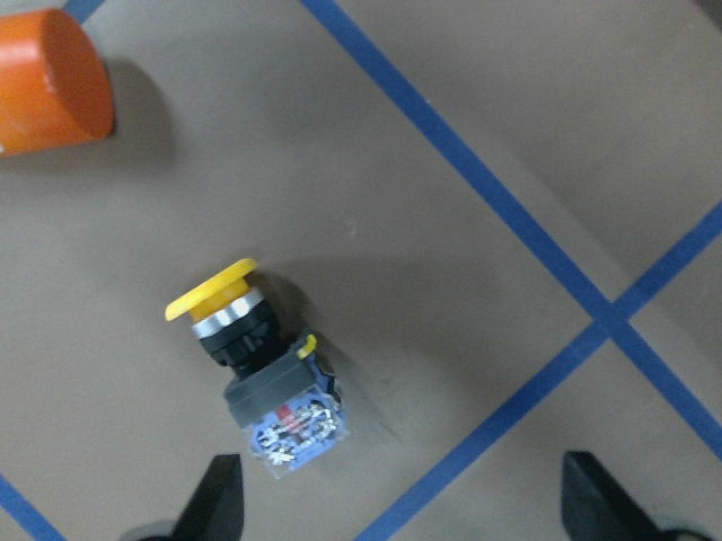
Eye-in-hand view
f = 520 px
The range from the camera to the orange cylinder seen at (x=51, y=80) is seventeen centimetres.
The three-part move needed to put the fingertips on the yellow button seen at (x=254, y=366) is five centimetres left, two centimetres up and three centimetres forward.
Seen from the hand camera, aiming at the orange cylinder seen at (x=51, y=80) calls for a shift up.
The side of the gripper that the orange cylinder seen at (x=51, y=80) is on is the left.
